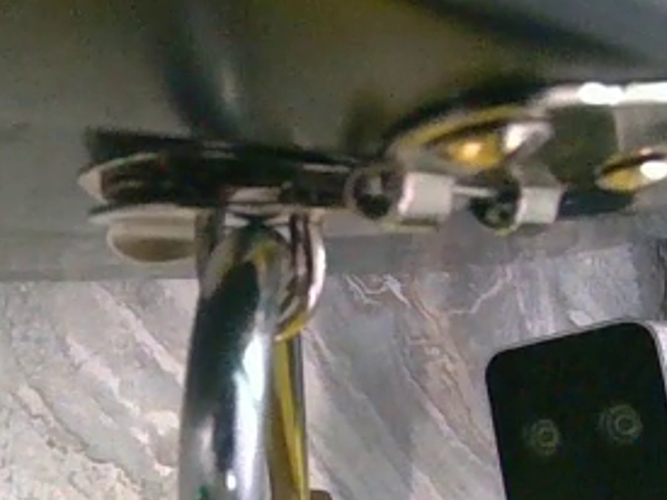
Distance from camera to the spot at pixel (93, 287): does it exceed 30 centimetres? (Y/N)
Answer:
N
Tell me how far into the scene the spot at pixel (331, 404) sits, measured from the camera. Give it in centimeters. Digits only.
Answer:
21.1
Report the point-to-point distance between the spot at pixel (15, 391) and the spot at pixel (459, 452). Give it in centimeters. Digits only.
Answer:
15.0
Who is nearer to the camera, the spot at pixel (459, 452) or the spot at pixel (231, 428)?
Answer:
spot at pixel (231, 428)
how much further back is the spot at pixel (15, 391) compared to the spot at pixel (209, 239)
Give it in centimeters. Digits only.
Answer:
6.4
